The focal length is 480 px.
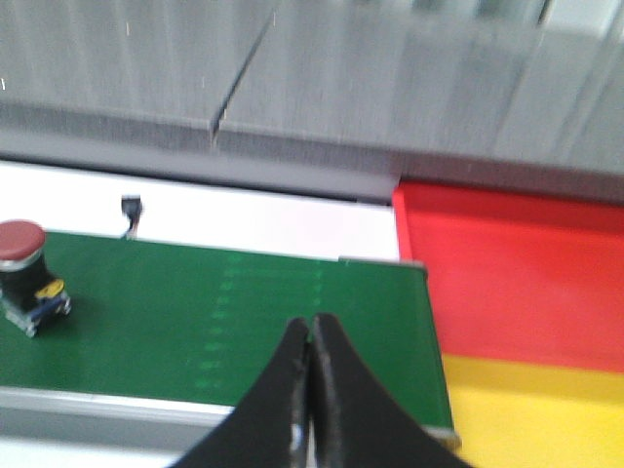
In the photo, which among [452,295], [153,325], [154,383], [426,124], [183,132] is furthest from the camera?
[426,124]

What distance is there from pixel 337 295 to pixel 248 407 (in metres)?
0.312

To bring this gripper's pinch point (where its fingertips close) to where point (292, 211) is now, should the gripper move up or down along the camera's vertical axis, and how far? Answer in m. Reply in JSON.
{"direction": "up", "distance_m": 0.046}

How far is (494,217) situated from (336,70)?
297 mm

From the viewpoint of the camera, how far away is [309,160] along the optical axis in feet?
1.801

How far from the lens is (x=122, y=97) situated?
0.558m

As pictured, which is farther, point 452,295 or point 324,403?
point 452,295

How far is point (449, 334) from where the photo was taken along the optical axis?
1.460ft

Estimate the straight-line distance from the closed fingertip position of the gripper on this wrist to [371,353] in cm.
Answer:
24.1

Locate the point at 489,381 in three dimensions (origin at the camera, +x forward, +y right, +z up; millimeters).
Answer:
(401, 150, -132)

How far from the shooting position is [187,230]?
52.7 cm

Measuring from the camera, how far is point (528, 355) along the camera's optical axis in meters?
0.399

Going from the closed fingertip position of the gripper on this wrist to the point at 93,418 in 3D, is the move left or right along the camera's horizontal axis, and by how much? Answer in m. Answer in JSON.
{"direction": "left", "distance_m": 0.142}

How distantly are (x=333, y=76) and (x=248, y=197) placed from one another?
0.720 feet

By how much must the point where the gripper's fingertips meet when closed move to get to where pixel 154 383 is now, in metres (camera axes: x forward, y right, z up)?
(0.195, -0.102, -0.072)

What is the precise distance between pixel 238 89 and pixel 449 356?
1.320 ft

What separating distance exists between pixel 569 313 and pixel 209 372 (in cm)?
36.4

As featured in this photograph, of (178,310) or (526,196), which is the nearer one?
(178,310)

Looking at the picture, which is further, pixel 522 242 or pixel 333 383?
pixel 522 242

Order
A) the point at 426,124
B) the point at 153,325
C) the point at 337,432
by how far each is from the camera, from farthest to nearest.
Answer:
1. the point at 426,124
2. the point at 153,325
3. the point at 337,432

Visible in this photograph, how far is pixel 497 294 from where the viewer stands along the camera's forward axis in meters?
0.492

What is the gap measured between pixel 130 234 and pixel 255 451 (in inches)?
18.99

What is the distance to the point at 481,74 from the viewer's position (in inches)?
28.50

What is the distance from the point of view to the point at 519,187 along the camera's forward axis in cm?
54.9

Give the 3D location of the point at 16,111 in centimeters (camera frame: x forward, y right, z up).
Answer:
(53.7, -32.4, 12.3)

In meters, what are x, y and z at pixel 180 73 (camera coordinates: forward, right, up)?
(0.623, -0.165, 0.193)

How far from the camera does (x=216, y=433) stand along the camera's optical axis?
0.068 m
